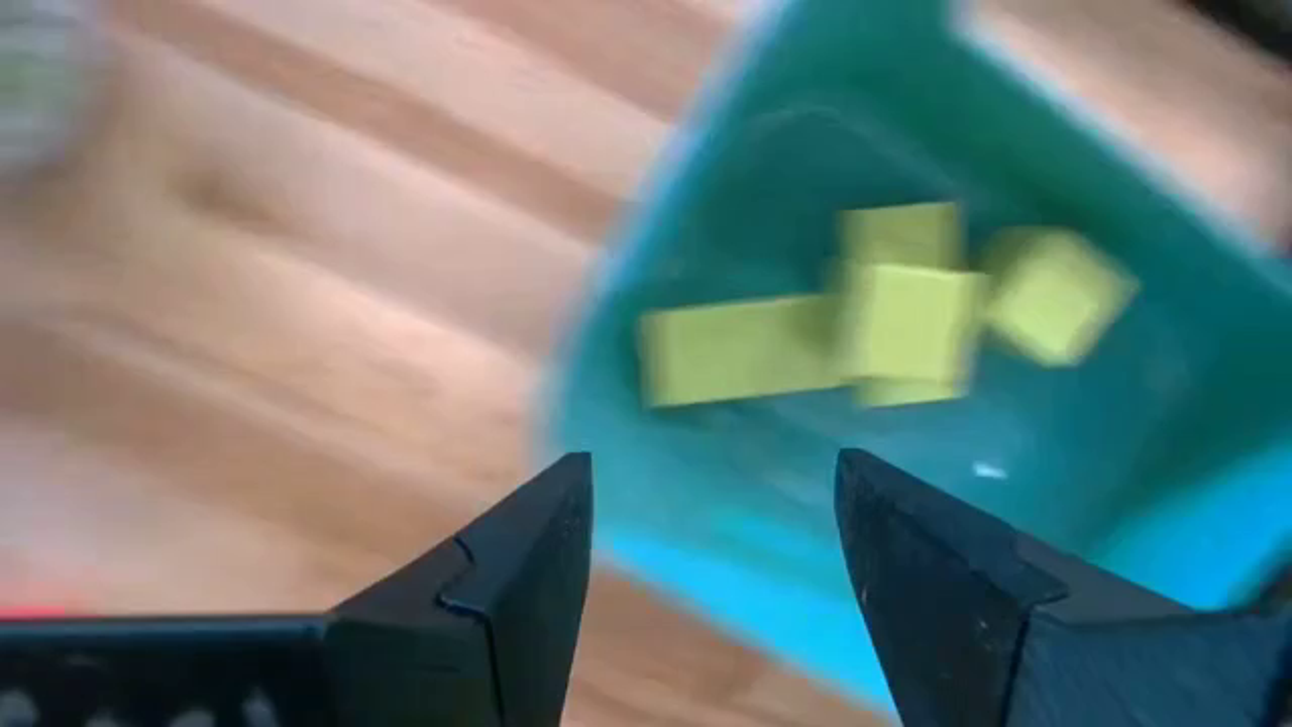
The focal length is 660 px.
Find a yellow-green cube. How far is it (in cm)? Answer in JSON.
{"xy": [1060, 289], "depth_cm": 17.9}
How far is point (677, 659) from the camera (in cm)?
24.4
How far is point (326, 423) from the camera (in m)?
0.22
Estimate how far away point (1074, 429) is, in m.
0.22
